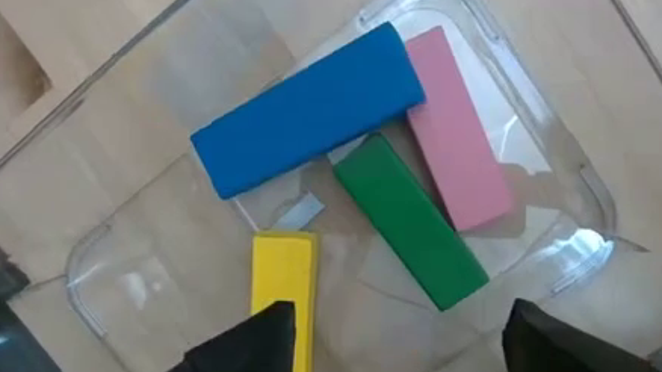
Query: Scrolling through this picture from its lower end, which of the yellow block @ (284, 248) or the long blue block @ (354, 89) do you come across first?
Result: the yellow block
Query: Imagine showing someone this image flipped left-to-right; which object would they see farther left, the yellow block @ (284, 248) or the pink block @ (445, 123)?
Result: the pink block
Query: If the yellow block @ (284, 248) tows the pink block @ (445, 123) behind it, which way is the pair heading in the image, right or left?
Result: left
